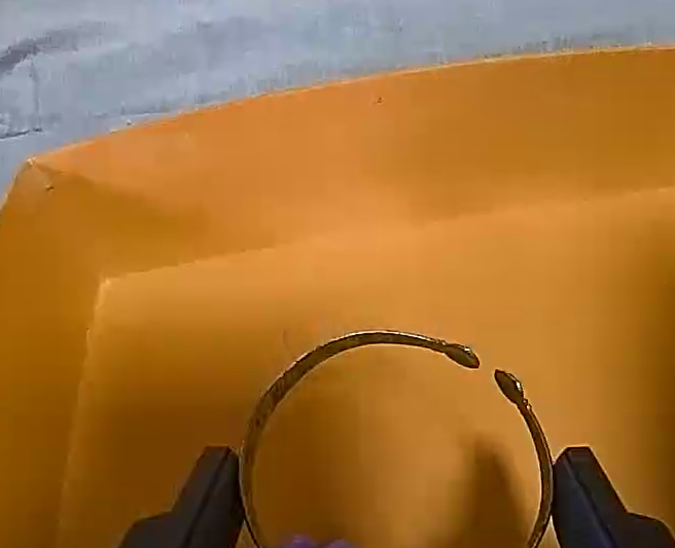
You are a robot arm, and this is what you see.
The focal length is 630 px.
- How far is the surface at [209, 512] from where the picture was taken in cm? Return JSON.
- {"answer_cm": 9.7}
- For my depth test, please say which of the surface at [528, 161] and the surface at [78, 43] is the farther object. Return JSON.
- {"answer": "surface at [78, 43]"}
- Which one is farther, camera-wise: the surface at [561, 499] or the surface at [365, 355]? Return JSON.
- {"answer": "surface at [365, 355]"}
